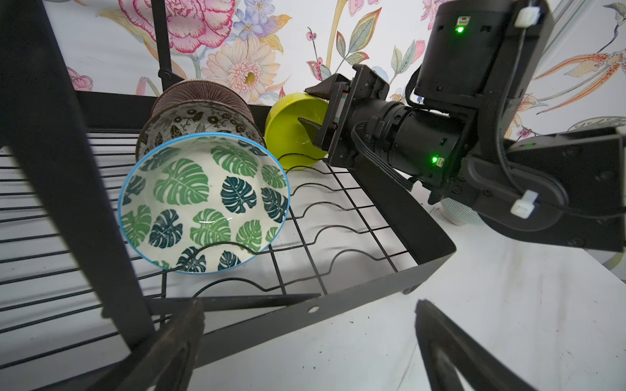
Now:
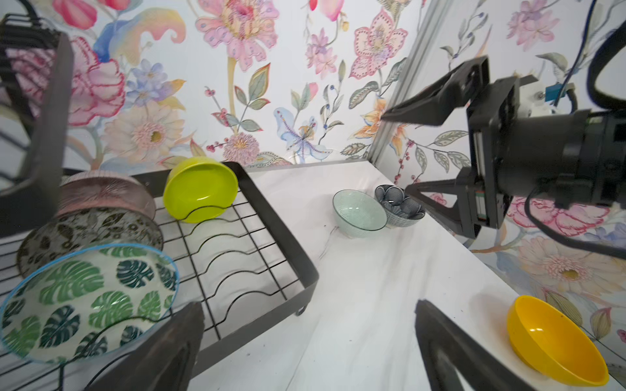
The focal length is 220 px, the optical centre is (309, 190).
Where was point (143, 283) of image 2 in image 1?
[243, 210]
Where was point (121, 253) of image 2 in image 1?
[230, 166]
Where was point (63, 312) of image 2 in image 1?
[169, 216]
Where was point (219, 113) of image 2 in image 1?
[314, 63]
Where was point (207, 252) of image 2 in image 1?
[302, 197]
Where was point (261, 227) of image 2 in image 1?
[356, 186]
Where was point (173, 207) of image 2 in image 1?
[270, 145]
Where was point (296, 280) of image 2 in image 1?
[405, 251]
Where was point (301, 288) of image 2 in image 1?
[412, 262]
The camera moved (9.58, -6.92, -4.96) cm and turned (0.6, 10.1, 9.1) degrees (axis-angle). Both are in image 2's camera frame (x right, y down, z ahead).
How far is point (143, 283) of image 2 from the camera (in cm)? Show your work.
Same point in image 1: (243, 210)
Lens distortion: small
With the camera's turn undone = (243, 210) rotated by (-0.6, -10.1, -9.1) degrees = (203, 228)
Shift in x = 203 - 143 = 60 px
Pixels from centre = 203 - 309 = -106 px
Depth = (focal length * move right - pixels from centre * move ahead) / shift = (220 * 9.58 - (-106) * (-4.96)) / 60 = (2107.6 - 525.76) / 60 = 1581.84 / 60 = 26.4 cm
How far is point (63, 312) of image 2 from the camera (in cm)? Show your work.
Same point in image 1: (169, 216)
Lens distortion: small, but non-square pixels can throw off triangulation
Estimated depth ~ 21.9 cm
